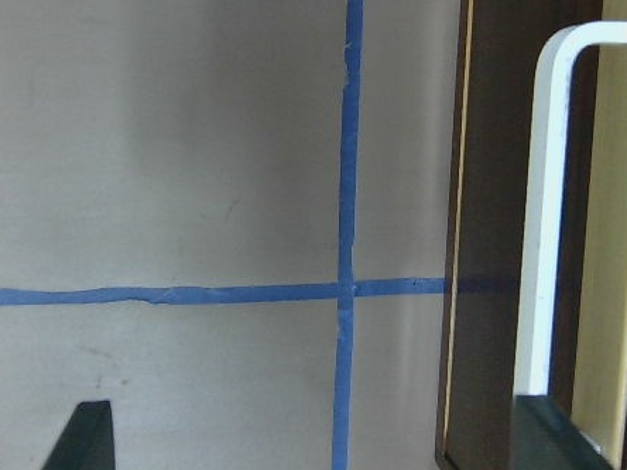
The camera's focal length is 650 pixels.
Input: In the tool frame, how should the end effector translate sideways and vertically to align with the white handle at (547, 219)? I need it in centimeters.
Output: right by 9.4 centimetres, up by 3.2 centimetres
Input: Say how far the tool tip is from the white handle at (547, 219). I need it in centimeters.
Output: 13.2 centimetres
